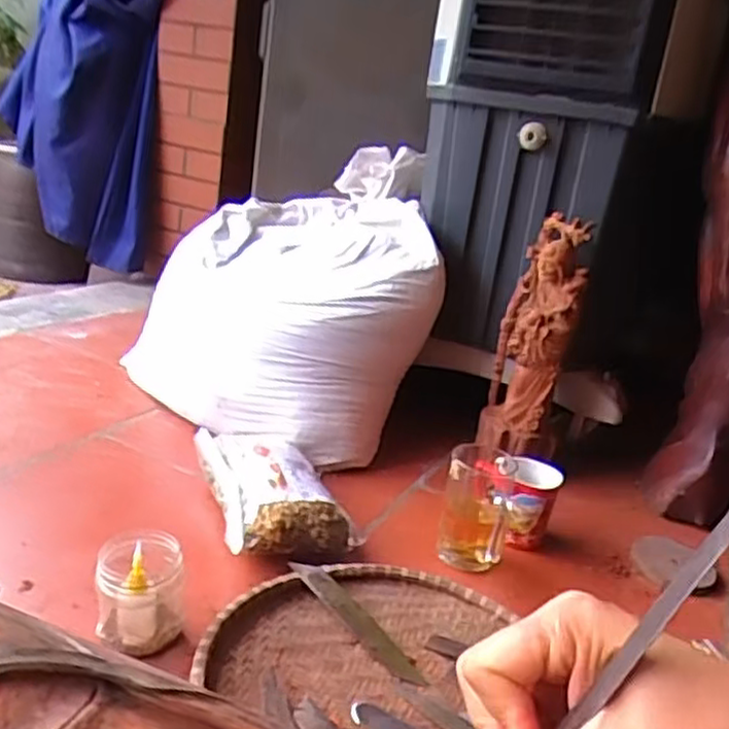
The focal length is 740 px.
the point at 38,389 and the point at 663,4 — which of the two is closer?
the point at 663,4

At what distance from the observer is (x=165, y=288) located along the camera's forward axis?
1238 millimetres

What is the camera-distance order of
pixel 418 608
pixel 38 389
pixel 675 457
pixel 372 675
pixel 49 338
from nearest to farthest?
pixel 372 675 → pixel 418 608 → pixel 675 457 → pixel 38 389 → pixel 49 338

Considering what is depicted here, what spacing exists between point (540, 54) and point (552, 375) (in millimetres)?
428

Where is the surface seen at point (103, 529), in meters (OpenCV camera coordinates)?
(-0.290, 0.183, 0.824)

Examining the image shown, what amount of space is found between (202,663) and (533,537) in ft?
1.454

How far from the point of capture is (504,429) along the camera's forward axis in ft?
3.514

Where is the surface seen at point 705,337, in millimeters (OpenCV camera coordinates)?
(472, -38, 1027)

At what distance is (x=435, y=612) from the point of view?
2.490 ft

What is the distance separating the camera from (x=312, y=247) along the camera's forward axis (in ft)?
3.802

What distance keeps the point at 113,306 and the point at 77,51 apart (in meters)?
0.670

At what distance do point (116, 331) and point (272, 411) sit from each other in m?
0.603

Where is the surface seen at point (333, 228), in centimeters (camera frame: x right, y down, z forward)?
(-5.1, -22.0, 119.6)

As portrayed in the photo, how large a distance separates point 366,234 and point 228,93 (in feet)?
2.750

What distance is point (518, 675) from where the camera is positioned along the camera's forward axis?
26.1 centimetres

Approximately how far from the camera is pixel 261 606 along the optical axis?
711 millimetres

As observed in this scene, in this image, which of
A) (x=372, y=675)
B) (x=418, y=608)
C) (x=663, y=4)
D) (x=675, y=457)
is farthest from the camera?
(x=675, y=457)

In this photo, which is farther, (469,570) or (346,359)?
(346,359)

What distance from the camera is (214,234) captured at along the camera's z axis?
122.0cm

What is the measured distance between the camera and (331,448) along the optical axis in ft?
3.298

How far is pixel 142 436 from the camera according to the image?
3.469 ft

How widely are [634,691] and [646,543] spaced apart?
0.762 meters
